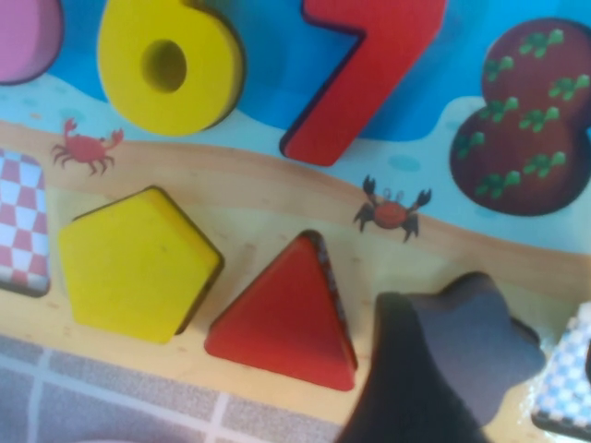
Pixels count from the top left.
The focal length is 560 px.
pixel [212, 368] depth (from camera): 14.4 cm.
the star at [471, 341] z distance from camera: 12.6 cm.
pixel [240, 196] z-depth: 13.1 cm.
